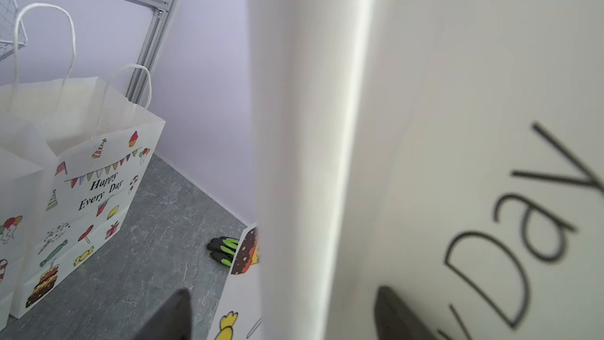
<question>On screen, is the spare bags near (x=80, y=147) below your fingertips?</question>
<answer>no</answer>
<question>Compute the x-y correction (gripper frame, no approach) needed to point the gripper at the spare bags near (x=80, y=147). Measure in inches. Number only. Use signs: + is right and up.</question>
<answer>[-9.8, -2.3]</answer>
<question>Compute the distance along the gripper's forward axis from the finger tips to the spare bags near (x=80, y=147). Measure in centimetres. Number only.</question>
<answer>24.0</answer>
